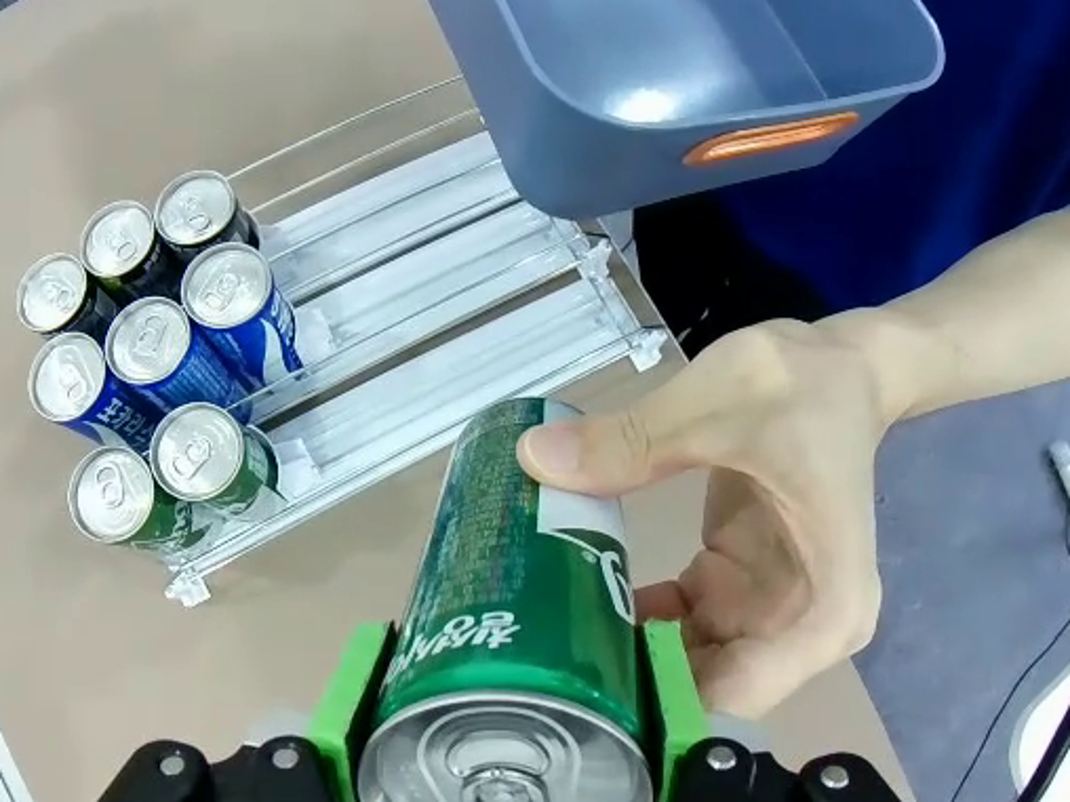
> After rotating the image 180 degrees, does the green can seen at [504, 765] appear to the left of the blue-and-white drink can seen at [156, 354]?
yes
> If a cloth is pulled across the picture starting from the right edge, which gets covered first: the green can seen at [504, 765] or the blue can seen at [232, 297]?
the green can
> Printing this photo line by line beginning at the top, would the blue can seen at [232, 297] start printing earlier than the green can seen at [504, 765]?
yes
